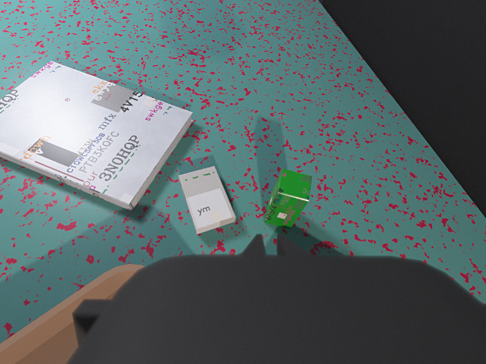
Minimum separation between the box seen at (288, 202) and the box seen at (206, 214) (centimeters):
3.4
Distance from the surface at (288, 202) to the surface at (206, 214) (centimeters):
9.2
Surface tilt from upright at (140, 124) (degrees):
90
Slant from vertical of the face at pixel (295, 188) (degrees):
90
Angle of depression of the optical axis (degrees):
58
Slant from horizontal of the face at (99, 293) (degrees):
90
